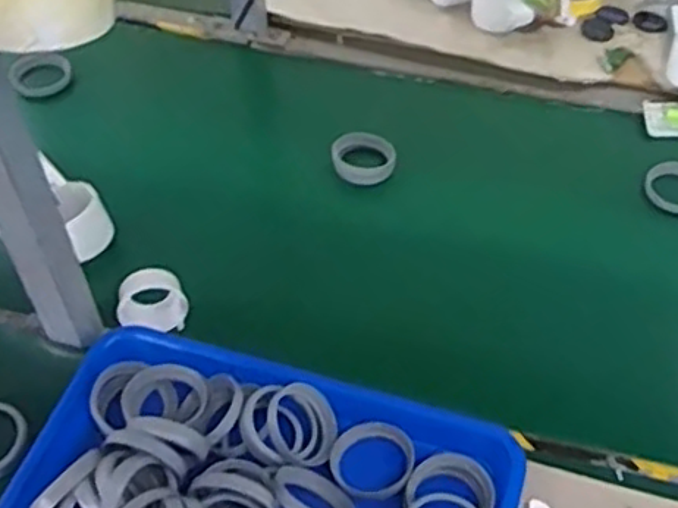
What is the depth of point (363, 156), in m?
0.811
